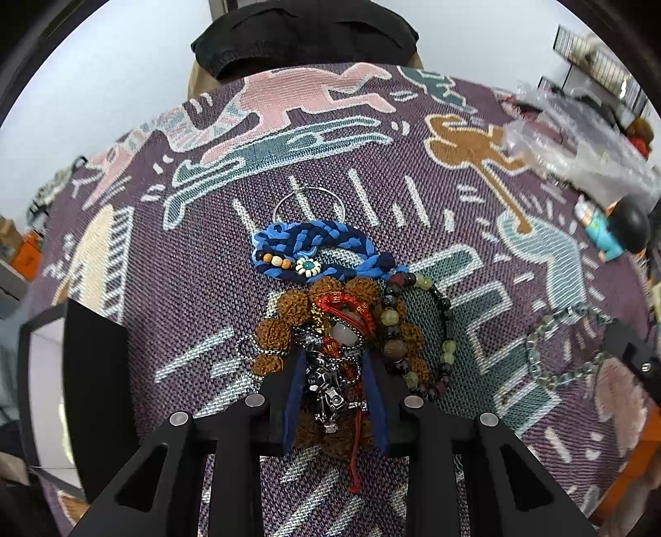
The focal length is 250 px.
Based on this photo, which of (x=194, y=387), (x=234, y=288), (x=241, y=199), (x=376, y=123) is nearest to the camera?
(x=194, y=387)

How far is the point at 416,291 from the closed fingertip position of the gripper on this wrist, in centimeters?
6.3

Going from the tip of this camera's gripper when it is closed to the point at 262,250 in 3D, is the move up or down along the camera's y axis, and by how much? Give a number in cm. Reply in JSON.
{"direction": "up", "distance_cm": 5.6}

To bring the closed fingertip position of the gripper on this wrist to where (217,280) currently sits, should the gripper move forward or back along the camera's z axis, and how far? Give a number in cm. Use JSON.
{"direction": "forward", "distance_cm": 2.4}

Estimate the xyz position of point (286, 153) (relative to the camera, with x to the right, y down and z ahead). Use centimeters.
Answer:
(-4.2, -12.2, 20.6)

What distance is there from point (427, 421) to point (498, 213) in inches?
7.49

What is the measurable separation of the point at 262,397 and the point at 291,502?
0.080 meters

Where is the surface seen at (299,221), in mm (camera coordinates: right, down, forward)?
(-23, -46, 172)

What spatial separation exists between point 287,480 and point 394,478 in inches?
2.22

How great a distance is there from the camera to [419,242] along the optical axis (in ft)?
0.540

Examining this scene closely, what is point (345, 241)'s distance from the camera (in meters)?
0.155

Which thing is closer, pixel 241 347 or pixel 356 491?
pixel 356 491

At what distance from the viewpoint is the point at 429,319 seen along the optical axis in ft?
0.466

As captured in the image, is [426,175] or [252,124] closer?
[426,175]

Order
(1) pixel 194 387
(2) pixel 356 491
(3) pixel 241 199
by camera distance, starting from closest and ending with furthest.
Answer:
(2) pixel 356 491, (1) pixel 194 387, (3) pixel 241 199

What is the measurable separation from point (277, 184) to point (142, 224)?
0.131m

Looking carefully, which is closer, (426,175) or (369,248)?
(369,248)

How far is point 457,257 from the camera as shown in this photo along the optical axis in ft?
0.525

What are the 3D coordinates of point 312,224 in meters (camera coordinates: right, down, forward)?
(-0.012, -0.038, 0.149)

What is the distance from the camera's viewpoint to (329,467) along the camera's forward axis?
10.8 centimetres

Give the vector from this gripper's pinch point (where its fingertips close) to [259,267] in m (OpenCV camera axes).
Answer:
(-0.042, -0.046, 0.011)

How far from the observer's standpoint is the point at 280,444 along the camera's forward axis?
2.54 inches

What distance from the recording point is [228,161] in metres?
0.206

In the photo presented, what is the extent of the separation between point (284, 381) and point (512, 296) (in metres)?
0.158

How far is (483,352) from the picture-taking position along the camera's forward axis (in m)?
0.132

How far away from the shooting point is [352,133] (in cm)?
21.9
